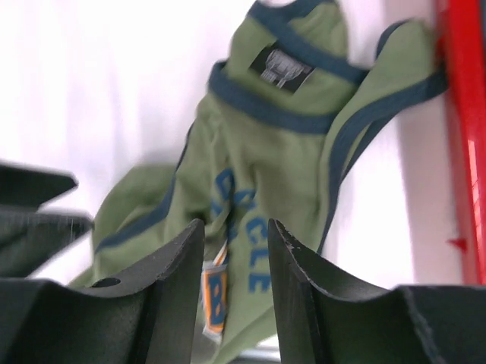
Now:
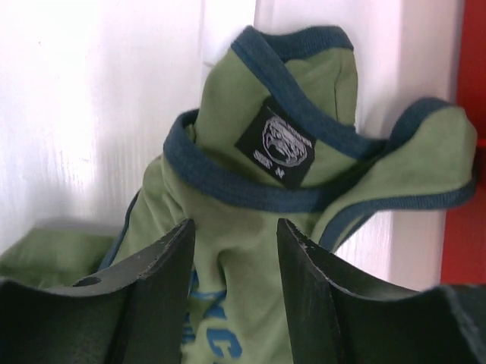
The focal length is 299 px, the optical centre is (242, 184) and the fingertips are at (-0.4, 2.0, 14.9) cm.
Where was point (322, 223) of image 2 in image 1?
[331, 137]
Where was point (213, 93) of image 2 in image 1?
[237, 44]
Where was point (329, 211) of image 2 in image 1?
[334, 126]
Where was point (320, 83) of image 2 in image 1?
[317, 30]
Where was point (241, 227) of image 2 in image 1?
[266, 141]
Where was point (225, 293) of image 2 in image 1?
[255, 191]
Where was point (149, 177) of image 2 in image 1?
[202, 106]
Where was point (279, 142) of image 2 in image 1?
[279, 64]
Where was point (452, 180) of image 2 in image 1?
[419, 73]
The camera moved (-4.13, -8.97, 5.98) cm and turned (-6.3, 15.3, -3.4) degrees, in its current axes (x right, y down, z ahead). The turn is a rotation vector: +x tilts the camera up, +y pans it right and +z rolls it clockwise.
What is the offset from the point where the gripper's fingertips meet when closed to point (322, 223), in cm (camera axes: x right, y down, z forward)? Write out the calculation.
Same point in image 1: (331, 137)
Lens distortion: small
With the camera's turn undone = (331, 137) rotated by (6.3, -15.3, 3.4) degrees = (253, 108)
Parallax in y = 108 - 223 = -115 px
Pixels from centre = 108 - 184 = -76 px
Depth = (focal length * move down - pixels from centre * move ahead) / parallax = (299 * (-8.97) - (-76) * 5.98) / (-115) = (-2682.03 - (-454.48)) / (-115) = -2227.55 / (-115) = 19.4 cm
Right of the camera = (x - centre x) * depth / focal length = (322 - 242) * 19.4 / 299 = 5.2 cm
Down from the camera = (y - centre y) * depth / focal length = (223 - 184) * 19.4 / 299 = 2.5 cm
Offset = (right, down, depth) - fingertips = (5.2, 2.5, 19.4) - (-0.4, 2.0, 14.9) = (5.6, 0.5, 4.5) cm
Is that point where the fingertips would close? no
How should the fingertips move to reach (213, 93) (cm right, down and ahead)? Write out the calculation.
Same point in image 1: (237, 44)
Lens distortion: small
With the camera's turn undone = (237, 44) rotated by (6.3, -15.3, 3.4) degrees = (162, -8)
Parallax in y = -8 - 93 = -101 px
Pixels from centre = -8 - 184 = -192 px
Depth = (focal length * move down - pixels from centre * move ahead) / parallax = (299 * (-8.97) - (-192) * 5.98) / (-101) = (-2682.03 - (-1148.16)) / (-101) = -1533.87 / (-101) = 15.2 cm
Right of the camera = (x - centre x) * depth / focal length = (213 - 242) * 15.2 / 299 = -1.5 cm
Down from the camera = (y - centre y) * depth / focal length = (93 - 184) * 15.2 / 299 = -4.6 cm
Offset = (right, down, depth) - fingertips = (-1.5, -4.6, 15.2) - (-0.4, 2.0, 14.9) = (-1.1, -6.6, 0.3) cm
Is that point where the fingertips would close? no
